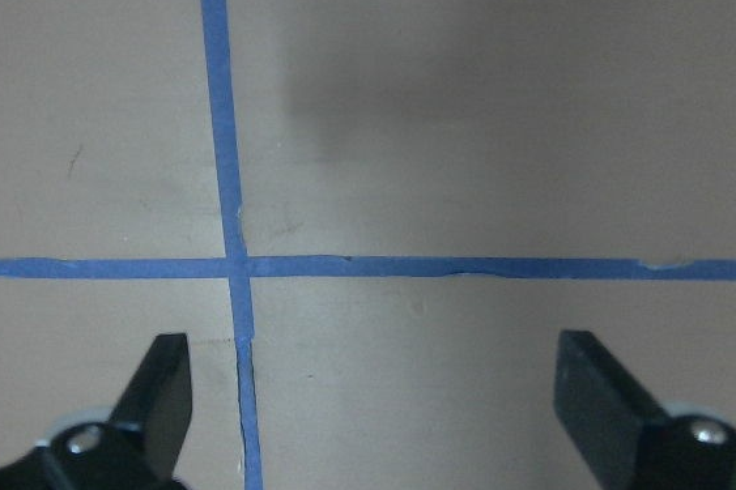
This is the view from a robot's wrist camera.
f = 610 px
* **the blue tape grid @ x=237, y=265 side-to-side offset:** 5.6 centimetres to the left
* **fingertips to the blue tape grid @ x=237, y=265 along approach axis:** 11.9 centimetres
